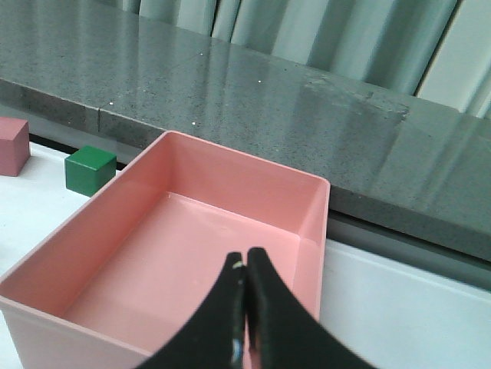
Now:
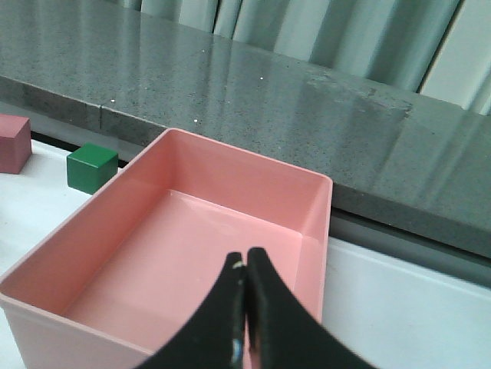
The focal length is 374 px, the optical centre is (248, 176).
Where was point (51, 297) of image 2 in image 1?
[49, 298]
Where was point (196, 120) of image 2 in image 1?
[194, 122]
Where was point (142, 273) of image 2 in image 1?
[140, 275]
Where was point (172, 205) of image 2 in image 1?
[170, 207]
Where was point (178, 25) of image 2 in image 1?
[176, 28]
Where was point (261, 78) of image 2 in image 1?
[259, 81]
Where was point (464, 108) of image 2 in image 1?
[461, 110]
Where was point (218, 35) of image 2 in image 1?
[216, 38]
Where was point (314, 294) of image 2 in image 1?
[311, 296]
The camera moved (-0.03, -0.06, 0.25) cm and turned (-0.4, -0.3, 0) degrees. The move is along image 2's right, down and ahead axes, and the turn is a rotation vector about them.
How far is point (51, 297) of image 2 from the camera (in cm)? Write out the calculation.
In image 1: (49, 298)
Lens distortion: small
Without the rotation = (49, 298) rotated by (0.4, 0.3, 0) degrees = (52, 295)
Shift in y = 295 - 297 = -2 px, too small to triangulate
Estimated depth ≈ 34.0 cm
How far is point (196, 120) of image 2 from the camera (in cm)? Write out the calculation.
In image 1: (194, 122)
Lens distortion: small
Without the rotation = (194, 122) rotated by (0.4, 0.3, 0) degrees = (196, 119)
Shift in y = 119 - 120 = -1 px, too small to triangulate
Estimated depth ≈ 58.3 cm
